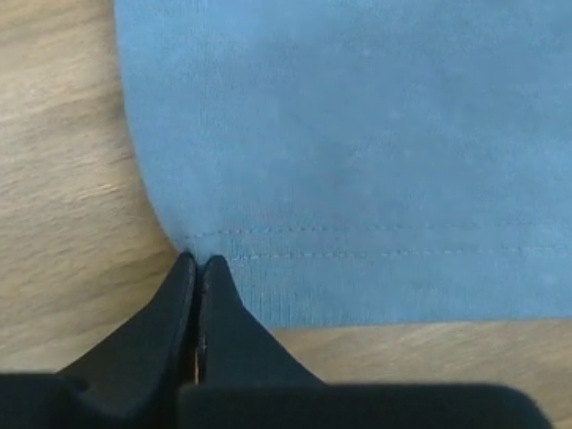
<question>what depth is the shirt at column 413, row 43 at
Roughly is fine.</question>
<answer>roughly 15 centimetres</answer>
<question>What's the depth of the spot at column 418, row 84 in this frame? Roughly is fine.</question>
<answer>roughly 15 centimetres</answer>
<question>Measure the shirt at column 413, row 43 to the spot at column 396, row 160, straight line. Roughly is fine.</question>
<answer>roughly 3 centimetres</answer>
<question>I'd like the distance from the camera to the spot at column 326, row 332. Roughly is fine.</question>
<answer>roughly 17 centimetres</answer>
